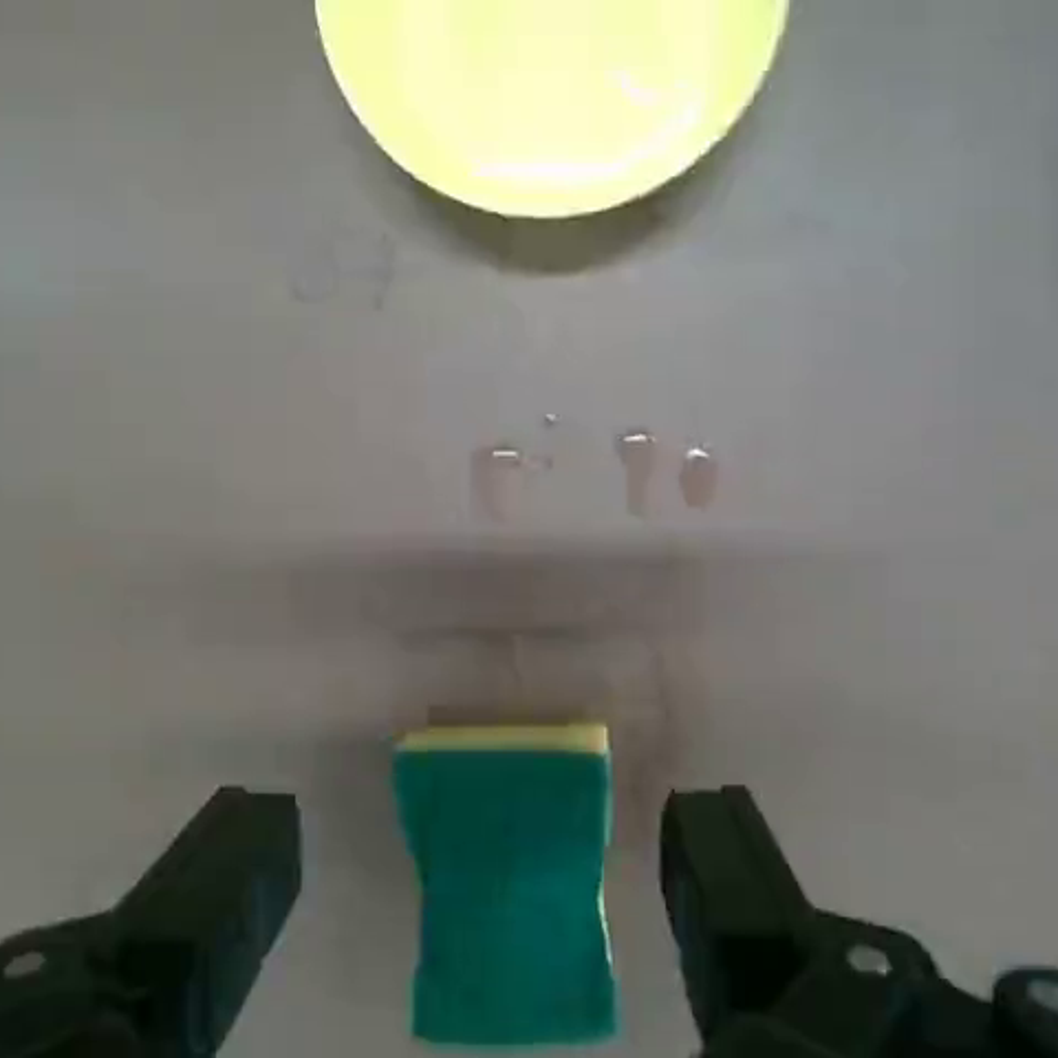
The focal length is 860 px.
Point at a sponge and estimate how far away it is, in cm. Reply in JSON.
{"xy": [505, 889], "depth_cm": 27.1}
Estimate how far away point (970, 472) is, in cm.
26.8
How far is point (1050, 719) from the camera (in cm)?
28.0
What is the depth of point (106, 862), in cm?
30.9
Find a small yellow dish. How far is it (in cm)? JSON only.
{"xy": [549, 89], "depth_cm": 25.2}
